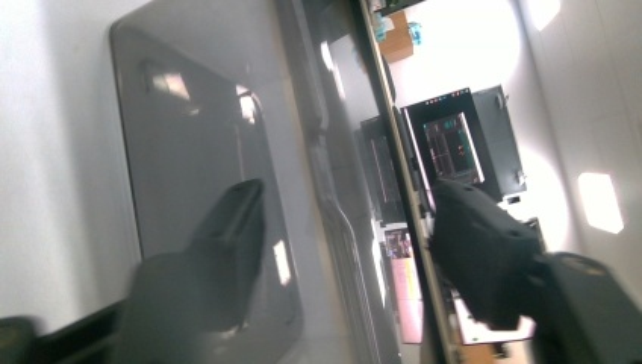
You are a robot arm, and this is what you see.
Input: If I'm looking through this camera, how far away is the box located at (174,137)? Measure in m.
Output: It's roughly 0.195 m from the lens.
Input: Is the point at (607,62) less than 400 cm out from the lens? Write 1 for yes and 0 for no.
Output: 1
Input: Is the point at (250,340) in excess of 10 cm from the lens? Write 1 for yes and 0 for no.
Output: 1
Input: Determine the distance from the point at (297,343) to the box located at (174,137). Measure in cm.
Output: Close to 18.9 cm.
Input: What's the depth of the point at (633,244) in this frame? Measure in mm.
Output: Looks like 2905 mm.
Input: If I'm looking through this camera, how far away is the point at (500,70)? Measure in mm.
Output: The depth is 3614 mm.
